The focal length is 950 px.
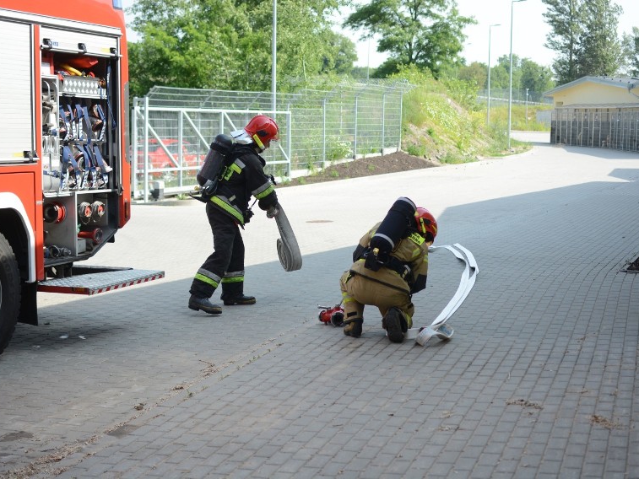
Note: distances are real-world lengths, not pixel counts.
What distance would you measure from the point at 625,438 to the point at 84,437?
305 cm

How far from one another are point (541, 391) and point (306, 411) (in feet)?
5.09

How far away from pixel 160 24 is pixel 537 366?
1700 inches

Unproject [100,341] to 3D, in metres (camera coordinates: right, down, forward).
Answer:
(-1.84, 0.86, 7.98)

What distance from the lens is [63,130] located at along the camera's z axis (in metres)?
8.24

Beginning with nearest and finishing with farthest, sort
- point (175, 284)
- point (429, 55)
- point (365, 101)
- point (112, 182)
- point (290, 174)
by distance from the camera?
point (112, 182) → point (175, 284) → point (290, 174) → point (365, 101) → point (429, 55)

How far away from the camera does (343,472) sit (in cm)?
476

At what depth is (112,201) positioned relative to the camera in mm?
8857

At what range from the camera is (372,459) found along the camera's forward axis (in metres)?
4.95

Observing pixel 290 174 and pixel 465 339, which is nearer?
pixel 465 339

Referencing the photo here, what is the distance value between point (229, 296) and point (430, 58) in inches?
2367

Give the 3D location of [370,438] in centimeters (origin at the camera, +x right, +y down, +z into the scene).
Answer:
(29, 112, 529)

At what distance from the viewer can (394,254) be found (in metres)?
7.62

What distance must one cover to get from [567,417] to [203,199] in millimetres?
4741

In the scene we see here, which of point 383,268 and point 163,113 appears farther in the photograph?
point 163,113

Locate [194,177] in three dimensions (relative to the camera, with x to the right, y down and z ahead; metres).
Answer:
(-2.92, -1.45, 22.19)

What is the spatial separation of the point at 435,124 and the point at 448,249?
92.5 feet

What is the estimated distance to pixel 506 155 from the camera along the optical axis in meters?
43.7

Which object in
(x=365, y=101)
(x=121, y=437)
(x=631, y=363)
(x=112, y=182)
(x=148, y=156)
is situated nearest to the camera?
(x=121, y=437)

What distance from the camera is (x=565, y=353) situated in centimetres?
719

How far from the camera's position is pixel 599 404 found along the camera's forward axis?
581 centimetres

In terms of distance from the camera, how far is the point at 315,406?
5.97 meters

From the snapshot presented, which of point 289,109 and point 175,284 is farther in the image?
point 289,109
